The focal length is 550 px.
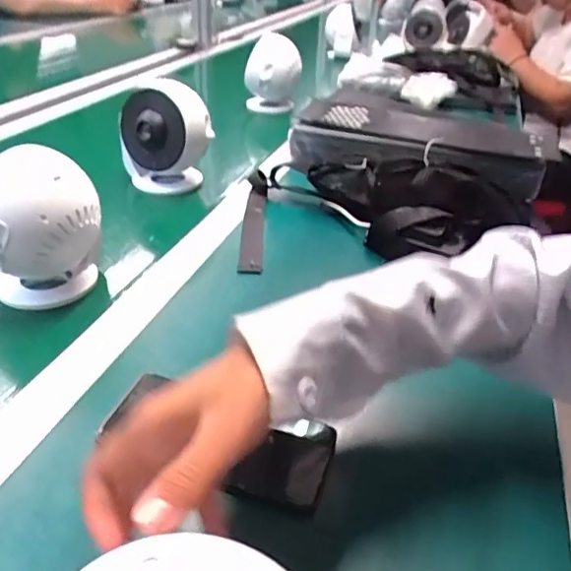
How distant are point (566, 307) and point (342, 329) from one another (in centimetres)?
14.2

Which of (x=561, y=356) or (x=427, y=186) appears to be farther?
(x=427, y=186)

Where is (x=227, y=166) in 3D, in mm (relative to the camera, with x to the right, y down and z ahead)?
(-144, -297, 1378)

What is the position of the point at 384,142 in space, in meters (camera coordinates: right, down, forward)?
(0.144, -0.209, 0.805)

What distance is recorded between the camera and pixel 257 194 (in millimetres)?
718

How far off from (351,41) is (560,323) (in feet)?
4.490

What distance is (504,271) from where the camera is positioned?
33.2 cm

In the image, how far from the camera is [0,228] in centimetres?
44.5

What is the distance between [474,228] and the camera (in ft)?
1.978

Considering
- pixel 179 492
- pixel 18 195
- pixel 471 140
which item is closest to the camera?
pixel 179 492

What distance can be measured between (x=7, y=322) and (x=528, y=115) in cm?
137.0

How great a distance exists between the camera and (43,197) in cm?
44.7

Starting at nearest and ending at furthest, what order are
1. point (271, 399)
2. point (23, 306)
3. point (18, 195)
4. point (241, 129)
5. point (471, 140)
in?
1. point (271, 399)
2. point (18, 195)
3. point (23, 306)
4. point (471, 140)
5. point (241, 129)

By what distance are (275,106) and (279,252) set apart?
574mm

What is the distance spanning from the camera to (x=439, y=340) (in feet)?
1.034

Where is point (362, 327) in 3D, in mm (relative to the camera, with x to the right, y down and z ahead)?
(41, 22, 294)

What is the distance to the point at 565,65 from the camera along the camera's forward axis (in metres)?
1.322

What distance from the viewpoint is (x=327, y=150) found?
81.5 cm

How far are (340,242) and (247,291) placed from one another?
0.512 ft

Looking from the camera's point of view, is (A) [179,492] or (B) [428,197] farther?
(B) [428,197]

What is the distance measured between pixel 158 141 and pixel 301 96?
0.479 meters

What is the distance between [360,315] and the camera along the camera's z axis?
11.52 inches
